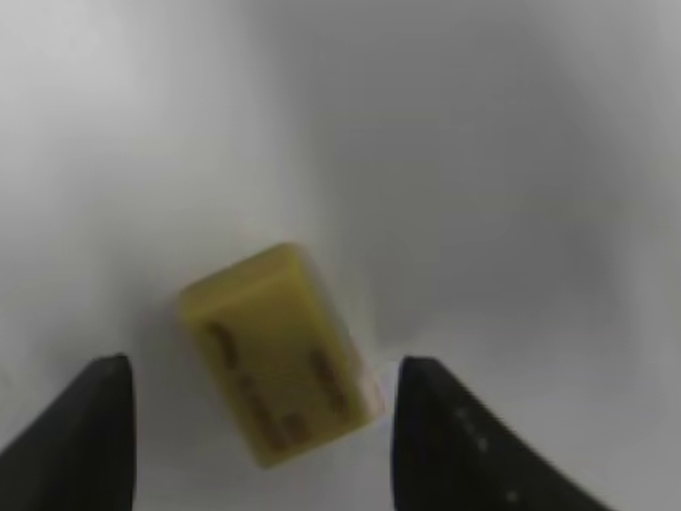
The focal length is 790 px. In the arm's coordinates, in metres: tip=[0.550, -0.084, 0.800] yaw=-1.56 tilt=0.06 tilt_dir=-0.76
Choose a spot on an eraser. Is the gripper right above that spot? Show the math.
Eraser: at (272, 344)
Going straight down, the gripper lands at: (260, 393)
Offset right in the image ≈ 0.002 m
Offset up in the image ≈ 0.008 m
Image right, in the arm's axes = (cos(yaw), sin(yaw)) = (cos(-1.56), sin(-1.56)) = (0.011, -1.000)
Image up, in the arm's axes = (-sin(yaw), cos(yaw)) = (1.000, 0.011)
Move = offset right × image right + offset up × image up = 0.002 × (0.011, -1.000) + 0.008 × (1.000, 0.011) = (0.008, -0.002) m
New position = tip + move = (0.550, -0.084) + (0.008, -0.002) = (0.558, -0.086) m
Distance to move = √(0.008² + (-0.002)²) = 0.008 m
Lined up (within 0.02 m)? 0.008 < 0.02, so yes
